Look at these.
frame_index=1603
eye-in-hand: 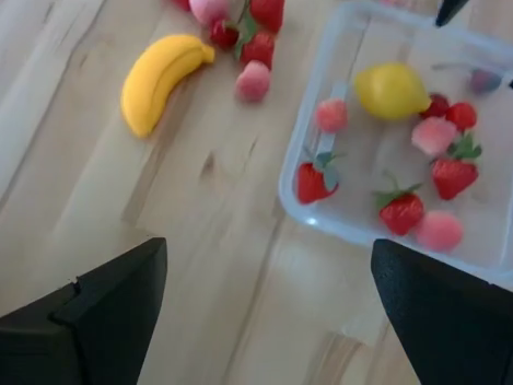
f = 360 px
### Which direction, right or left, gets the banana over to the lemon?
right

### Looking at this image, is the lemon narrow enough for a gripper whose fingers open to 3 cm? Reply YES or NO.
NO

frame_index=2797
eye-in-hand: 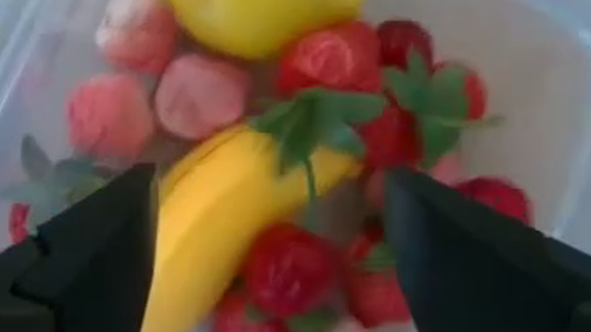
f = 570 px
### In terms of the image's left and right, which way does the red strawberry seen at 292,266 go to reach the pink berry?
left

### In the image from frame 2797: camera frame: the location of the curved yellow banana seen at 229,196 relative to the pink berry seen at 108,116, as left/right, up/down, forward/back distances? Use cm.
right 3.5 cm, down 2.3 cm, back 0.6 cm

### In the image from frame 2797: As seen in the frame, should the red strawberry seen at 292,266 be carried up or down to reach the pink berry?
up

